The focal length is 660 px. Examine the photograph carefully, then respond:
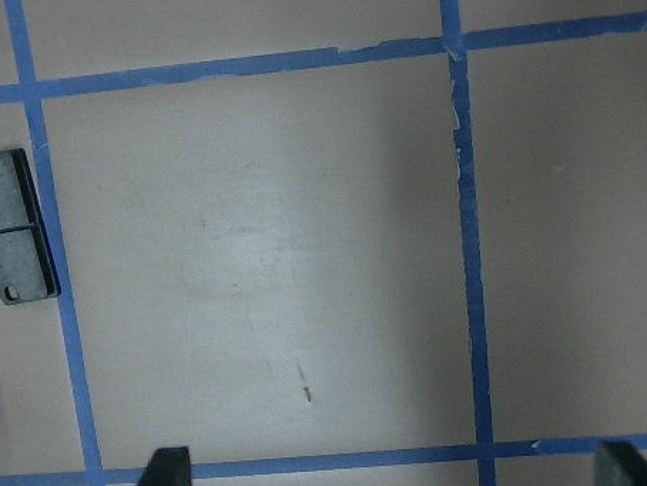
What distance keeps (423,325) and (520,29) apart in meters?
0.175

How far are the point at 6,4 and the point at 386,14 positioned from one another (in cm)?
21.3

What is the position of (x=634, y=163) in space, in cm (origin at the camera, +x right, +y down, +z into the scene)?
(17.2, -4.4, 36.0)

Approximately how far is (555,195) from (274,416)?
0.692 ft

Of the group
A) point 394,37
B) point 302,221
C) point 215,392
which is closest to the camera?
point 394,37

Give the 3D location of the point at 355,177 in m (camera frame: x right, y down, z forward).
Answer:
(0.018, -0.037, 0.374)

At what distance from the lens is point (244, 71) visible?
1.205 ft

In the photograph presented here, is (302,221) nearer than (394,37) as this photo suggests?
No

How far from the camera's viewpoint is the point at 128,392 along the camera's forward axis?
0.411 m

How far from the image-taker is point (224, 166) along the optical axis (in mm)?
379

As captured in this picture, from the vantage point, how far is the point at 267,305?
0.393 meters

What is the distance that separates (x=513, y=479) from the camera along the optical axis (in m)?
0.403

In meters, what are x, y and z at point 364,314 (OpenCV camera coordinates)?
(0.024, 0.042, 0.390)

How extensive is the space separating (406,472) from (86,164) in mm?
265

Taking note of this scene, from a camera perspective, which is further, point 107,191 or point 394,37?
point 107,191

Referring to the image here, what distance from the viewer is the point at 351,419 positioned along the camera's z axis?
15.88 inches

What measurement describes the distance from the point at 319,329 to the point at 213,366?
0.069 meters

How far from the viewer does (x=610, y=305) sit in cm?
37.7

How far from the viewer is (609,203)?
1.200ft

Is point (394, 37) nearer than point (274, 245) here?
Yes

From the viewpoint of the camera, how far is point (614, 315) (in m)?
0.378

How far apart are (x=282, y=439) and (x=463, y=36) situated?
0.260 meters

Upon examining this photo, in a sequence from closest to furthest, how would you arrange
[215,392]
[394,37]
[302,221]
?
[394,37] < [302,221] < [215,392]
